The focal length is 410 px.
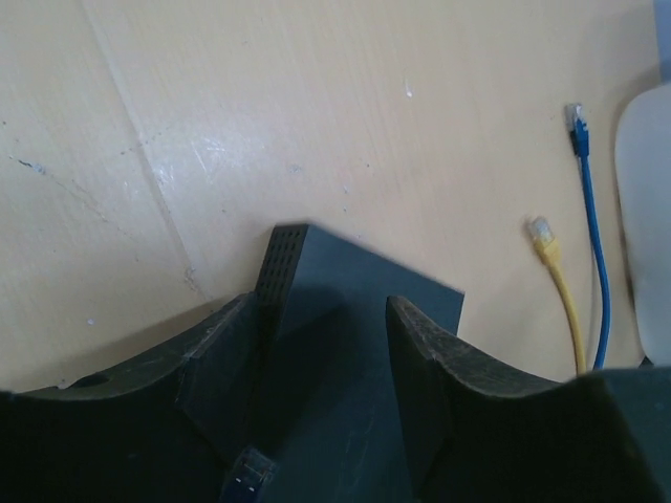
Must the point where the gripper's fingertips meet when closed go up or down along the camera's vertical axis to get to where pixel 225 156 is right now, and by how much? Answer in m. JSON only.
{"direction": "up", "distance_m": 0.053}

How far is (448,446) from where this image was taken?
0.073 metres

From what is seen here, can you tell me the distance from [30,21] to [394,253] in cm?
15.9

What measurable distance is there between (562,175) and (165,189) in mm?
301

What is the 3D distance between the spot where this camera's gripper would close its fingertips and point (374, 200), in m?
0.068

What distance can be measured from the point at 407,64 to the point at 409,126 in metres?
0.031

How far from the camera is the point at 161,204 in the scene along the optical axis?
13.6 cm

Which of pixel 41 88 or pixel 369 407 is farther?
pixel 369 407

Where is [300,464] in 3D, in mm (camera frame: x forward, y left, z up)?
(144, 13, -73)

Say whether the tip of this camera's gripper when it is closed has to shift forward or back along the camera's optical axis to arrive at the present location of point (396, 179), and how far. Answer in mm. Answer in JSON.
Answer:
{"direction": "forward", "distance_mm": 56}

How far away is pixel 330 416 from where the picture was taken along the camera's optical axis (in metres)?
0.151

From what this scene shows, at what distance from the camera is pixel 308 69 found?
0.172 metres

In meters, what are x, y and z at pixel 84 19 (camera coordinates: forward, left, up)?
(0.121, 0.076, 0.071)

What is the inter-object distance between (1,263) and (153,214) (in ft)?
0.138

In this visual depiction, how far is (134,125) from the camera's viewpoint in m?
0.130

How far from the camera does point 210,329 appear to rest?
0.107 meters

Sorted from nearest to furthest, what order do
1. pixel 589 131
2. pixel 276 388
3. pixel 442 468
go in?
pixel 442 468 → pixel 276 388 → pixel 589 131

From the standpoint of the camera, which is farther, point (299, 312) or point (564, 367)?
point (564, 367)

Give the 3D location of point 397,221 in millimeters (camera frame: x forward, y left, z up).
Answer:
(206, -30, 18)

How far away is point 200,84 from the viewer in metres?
0.144

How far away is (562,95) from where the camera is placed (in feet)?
1.051

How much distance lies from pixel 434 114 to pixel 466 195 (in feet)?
0.166

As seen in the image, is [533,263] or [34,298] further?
[533,263]

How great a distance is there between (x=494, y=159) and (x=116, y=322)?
0.230 meters

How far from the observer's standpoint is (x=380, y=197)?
0.199 m

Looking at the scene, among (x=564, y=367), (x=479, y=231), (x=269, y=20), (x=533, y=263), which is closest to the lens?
(x=269, y=20)

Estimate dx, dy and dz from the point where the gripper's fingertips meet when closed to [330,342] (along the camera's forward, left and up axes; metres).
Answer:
(0.002, -0.003, -0.015)
